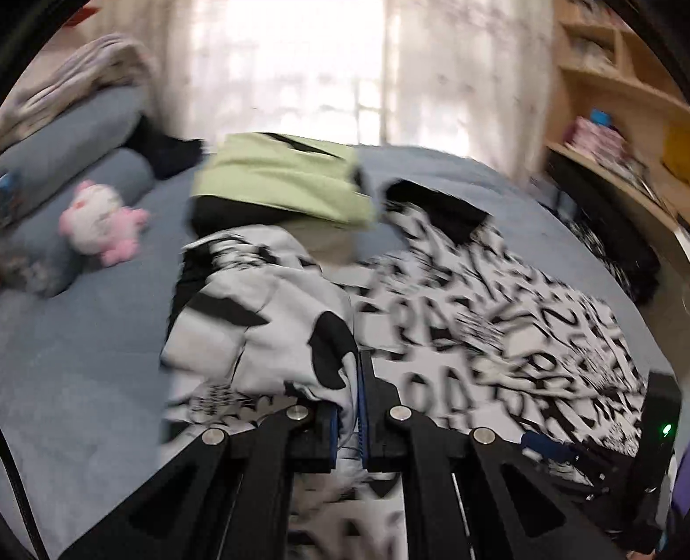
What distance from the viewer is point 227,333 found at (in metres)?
0.090

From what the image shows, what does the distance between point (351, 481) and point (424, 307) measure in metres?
0.262

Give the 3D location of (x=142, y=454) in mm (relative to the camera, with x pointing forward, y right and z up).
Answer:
(185, -218, -184)

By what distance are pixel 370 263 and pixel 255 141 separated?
0.331 metres

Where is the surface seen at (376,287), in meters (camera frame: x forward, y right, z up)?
(0.409, 0.048, -0.012)

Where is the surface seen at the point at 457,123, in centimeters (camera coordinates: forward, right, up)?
(111.3, 55.6, 78.4)

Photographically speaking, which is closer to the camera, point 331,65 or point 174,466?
point 174,466

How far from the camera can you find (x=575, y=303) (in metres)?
0.407

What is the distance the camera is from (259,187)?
1.175ft

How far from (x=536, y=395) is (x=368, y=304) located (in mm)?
271

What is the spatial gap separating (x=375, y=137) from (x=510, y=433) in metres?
1.260

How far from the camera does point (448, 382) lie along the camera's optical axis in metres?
0.293

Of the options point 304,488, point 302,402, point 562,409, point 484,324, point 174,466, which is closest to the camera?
point 174,466

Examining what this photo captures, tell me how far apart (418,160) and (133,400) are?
111.4cm

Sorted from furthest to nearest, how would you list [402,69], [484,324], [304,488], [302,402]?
[402,69]
[484,324]
[304,488]
[302,402]

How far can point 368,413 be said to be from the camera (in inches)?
3.02

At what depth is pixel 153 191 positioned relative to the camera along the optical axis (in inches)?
29.19

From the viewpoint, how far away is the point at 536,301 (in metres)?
0.405

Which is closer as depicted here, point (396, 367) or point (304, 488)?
point (304, 488)

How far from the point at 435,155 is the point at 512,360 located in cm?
100.8

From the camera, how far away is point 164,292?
38.8cm

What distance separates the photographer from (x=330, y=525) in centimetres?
15.8

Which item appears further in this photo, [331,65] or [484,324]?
[331,65]
